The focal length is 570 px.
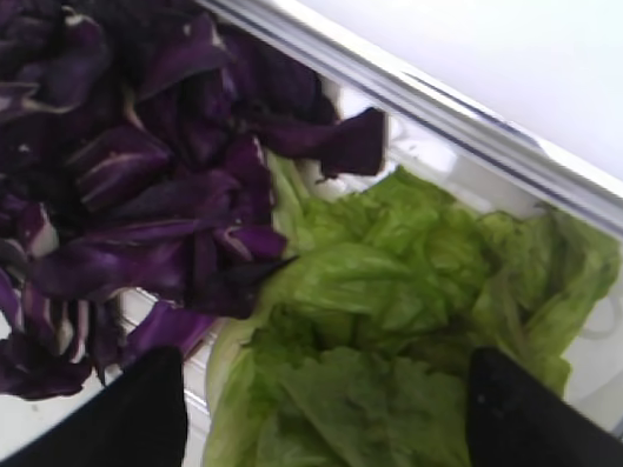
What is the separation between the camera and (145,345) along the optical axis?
175 mm

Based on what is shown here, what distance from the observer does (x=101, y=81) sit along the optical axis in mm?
140

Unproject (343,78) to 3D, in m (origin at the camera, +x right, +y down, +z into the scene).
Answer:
(0.008, -0.038, 0.141)

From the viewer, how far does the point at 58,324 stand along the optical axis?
0.17 m

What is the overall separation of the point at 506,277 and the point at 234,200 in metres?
0.07

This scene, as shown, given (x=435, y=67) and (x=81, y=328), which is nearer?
(x=435, y=67)

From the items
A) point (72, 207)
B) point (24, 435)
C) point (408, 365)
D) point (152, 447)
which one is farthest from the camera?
point (24, 435)

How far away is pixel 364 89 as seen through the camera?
0.14m

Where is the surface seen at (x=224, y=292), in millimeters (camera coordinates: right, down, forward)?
(-23, 16, 153)

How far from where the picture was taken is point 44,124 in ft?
0.49

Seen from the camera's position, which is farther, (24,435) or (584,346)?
(24,435)

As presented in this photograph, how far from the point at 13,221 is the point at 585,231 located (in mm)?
147

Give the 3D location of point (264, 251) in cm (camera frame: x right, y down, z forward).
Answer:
(-1.3, 0.5, 15.4)

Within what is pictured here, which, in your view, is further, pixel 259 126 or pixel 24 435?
pixel 24 435

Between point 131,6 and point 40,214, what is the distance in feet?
0.20

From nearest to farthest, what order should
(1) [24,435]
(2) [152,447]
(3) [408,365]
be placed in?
1. (2) [152,447]
2. (3) [408,365]
3. (1) [24,435]

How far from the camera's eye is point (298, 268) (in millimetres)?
146

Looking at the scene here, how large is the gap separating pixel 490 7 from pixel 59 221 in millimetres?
125

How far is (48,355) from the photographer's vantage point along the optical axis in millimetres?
173

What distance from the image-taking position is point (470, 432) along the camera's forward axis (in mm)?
115

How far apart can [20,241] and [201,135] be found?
0.06 metres

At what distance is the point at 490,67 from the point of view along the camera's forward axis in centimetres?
14.1
